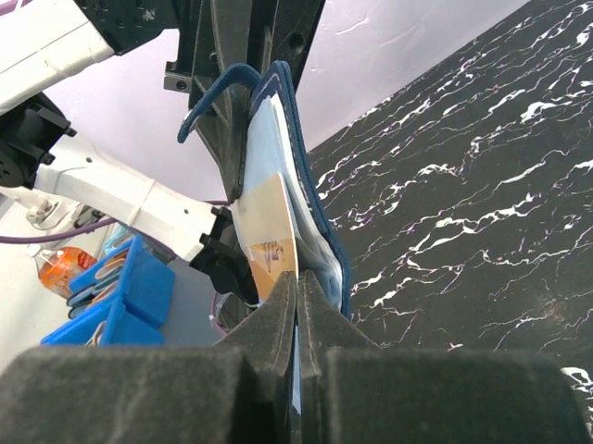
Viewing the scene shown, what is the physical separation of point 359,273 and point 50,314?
2509 mm

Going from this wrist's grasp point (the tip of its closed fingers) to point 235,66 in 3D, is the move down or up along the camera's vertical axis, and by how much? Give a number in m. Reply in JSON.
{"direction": "up", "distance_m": 0.087}

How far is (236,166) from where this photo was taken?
0.621ft

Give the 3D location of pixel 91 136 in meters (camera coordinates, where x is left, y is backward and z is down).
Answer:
(0.380, -0.747, -0.158)

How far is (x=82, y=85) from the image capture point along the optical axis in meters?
0.688

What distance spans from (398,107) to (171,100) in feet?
1.325

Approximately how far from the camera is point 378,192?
59.5cm

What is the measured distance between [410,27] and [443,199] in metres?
0.356

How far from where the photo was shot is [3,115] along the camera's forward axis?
39.2cm

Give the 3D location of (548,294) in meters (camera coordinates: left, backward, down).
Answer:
(-0.229, -0.359, 0.066)

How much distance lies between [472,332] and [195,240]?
320 mm

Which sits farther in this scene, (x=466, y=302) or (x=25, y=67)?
(x=466, y=302)

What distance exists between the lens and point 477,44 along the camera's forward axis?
0.682 metres

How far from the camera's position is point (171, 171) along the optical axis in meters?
0.810

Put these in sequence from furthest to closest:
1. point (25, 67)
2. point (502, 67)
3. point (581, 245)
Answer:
1. point (502, 67)
2. point (581, 245)
3. point (25, 67)

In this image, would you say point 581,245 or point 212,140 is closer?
point 212,140

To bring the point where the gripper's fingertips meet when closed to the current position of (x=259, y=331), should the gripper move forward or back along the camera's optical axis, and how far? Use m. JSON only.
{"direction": "back", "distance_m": 0.063}

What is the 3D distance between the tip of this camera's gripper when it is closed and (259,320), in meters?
0.056

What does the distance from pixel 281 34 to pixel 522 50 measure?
56.3 centimetres

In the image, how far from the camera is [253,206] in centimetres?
17.2

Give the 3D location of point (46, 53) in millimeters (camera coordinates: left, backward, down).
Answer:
(203, -329, -138)

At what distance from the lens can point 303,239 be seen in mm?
136

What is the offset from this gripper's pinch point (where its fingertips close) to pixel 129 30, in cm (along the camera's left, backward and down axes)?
(11.5, -14.1, -15.8)

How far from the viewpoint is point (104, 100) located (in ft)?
2.322

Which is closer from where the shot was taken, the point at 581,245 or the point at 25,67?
the point at 25,67

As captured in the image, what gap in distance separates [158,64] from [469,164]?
0.521m

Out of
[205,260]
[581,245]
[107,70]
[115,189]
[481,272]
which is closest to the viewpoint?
[581,245]
